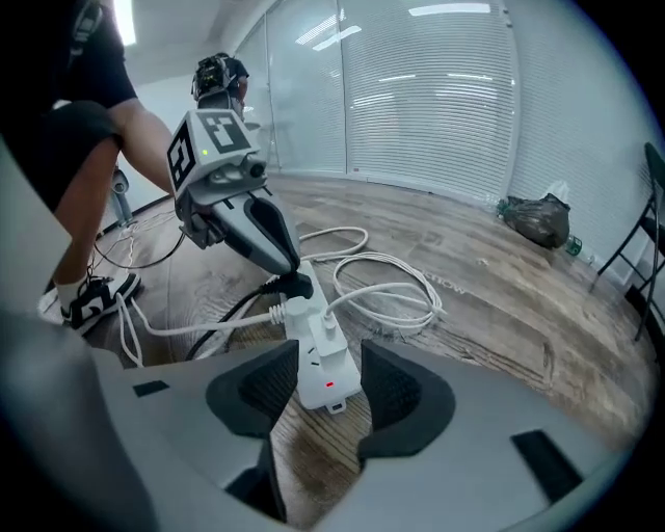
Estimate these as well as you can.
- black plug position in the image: (296, 286)
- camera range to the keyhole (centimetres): no keyhole in this image
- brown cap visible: no
